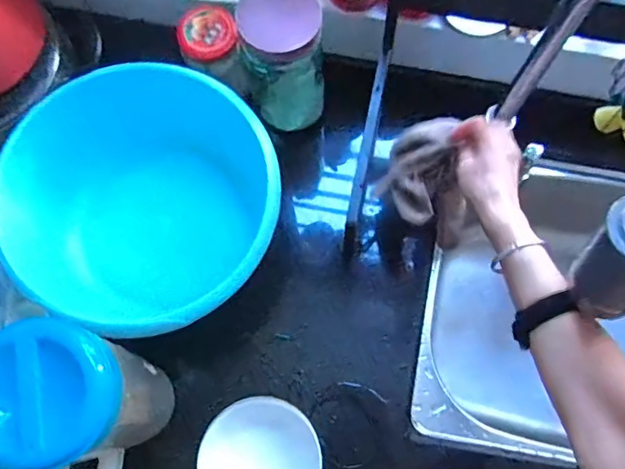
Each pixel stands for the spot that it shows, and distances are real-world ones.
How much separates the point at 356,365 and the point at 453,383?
27.3 centimetres

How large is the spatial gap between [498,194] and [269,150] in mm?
253

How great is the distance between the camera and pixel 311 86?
26.89 inches

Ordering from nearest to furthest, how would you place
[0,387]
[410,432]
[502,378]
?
[0,387], [410,432], [502,378]

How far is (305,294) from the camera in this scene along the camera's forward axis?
65.5cm

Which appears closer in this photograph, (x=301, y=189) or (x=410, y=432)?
(x=410, y=432)

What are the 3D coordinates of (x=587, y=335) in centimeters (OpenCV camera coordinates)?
(23.6, 8.8, 40.9)

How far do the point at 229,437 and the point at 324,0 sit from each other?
0.51 meters

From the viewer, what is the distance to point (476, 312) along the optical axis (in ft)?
2.77

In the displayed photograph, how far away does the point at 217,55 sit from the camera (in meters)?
0.65

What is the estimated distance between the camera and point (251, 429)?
505 millimetres

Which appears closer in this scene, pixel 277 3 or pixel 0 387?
pixel 0 387

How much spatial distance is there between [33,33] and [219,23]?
8.34 inches

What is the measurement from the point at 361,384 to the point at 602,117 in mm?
404

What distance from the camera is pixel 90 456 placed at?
0.48 metres

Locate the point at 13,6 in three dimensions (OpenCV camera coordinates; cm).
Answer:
(-32.3, -24.0, 60.3)

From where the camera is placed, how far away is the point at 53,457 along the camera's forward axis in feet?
1.26

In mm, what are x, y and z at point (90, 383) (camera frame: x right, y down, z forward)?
(-180, 124, 402)

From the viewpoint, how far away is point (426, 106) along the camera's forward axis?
0.83m

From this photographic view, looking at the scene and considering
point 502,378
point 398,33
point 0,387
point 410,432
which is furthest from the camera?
point 502,378

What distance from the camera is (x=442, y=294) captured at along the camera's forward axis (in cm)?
84.8

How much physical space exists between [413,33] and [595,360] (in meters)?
0.44
